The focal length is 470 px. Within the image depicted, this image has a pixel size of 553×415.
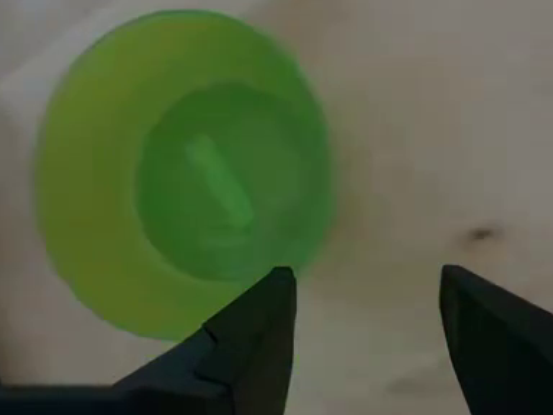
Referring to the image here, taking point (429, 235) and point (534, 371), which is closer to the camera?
point (534, 371)

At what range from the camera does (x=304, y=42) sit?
0.20 meters

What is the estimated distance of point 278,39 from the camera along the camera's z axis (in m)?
0.21

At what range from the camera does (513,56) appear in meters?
0.17

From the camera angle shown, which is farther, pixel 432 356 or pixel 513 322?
pixel 432 356

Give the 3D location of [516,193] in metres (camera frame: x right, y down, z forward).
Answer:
(0.095, -0.005, 0.175)

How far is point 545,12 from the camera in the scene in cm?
17.1

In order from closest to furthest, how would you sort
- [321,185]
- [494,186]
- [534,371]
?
1. [534,371]
2. [494,186]
3. [321,185]

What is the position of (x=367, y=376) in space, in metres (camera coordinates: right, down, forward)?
(0.039, 0.072, 0.195)

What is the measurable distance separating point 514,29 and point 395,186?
0.08m

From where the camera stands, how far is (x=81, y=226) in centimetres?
19.8

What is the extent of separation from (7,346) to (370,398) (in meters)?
0.19

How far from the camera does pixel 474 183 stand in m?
0.18

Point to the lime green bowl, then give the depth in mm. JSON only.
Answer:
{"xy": [186, 177], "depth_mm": 218}

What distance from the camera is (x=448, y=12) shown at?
0.18 m

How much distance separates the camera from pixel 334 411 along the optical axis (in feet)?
0.66

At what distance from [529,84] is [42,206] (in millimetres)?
196

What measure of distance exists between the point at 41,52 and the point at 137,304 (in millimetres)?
144
